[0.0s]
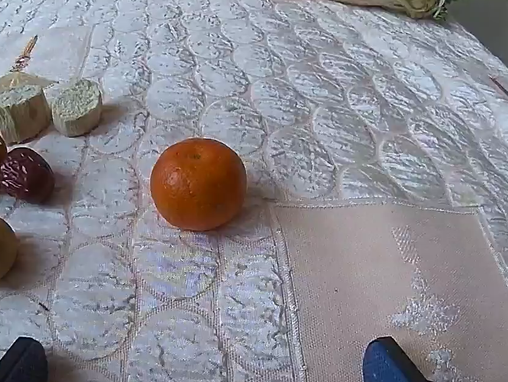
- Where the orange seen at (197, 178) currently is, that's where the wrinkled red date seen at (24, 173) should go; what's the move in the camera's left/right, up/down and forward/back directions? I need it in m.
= right 0.070, down 0.007, back 0.019
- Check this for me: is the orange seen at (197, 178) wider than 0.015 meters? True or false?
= true
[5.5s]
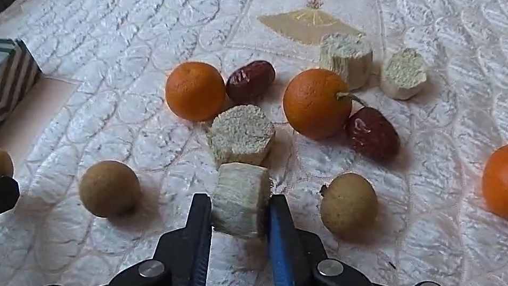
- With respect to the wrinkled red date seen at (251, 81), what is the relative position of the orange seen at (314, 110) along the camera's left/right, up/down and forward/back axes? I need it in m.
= right 0.026, down 0.017, back 0.034
